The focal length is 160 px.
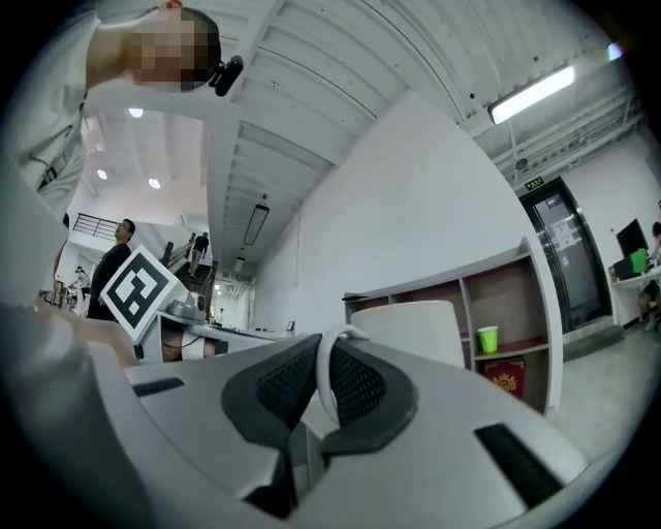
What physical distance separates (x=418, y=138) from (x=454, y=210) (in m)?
0.60

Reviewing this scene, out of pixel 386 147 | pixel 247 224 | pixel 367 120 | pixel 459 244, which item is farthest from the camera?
pixel 247 224

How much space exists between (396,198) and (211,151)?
73.31 inches

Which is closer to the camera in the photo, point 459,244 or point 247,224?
point 459,244

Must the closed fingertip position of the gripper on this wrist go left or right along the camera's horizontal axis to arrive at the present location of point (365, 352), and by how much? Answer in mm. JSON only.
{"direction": "right", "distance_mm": 27}

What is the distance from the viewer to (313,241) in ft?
5.73

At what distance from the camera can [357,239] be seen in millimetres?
1129

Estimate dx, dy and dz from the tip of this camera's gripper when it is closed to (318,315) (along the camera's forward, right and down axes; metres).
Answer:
(1.248, -0.096, 0.436)

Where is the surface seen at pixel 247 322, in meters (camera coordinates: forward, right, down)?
(4.148, -2.457, 1.835)

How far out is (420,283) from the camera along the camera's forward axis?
67.4 cm

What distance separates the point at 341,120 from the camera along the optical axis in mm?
1260

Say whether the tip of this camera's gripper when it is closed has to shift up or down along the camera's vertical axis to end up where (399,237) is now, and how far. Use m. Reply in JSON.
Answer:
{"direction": "up", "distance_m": 0.190}

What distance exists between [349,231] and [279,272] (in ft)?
5.76

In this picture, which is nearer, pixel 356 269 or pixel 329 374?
pixel 329 374

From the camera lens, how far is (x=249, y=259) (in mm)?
4074

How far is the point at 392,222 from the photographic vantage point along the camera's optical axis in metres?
0.89

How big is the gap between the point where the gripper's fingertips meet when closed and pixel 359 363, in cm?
4.0

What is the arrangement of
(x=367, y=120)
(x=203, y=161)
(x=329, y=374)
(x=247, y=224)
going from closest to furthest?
(x=329, y=374) → (x=367, y=120) → (x=203, y=161) → (x=247, y=224)

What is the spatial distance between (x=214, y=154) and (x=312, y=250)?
5.114 ft

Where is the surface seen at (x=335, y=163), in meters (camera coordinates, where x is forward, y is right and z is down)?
(1.583, 0.057, -1.093)

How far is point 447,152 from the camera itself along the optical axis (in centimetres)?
62.5

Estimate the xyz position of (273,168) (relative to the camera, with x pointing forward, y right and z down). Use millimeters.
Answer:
(1762, -727, -1181)

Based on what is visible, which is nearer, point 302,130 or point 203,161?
point 302,130

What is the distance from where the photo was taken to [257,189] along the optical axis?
6.689 feet

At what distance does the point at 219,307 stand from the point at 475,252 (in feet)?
18.06

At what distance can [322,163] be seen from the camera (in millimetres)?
1756

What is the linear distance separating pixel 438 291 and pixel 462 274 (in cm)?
18.8
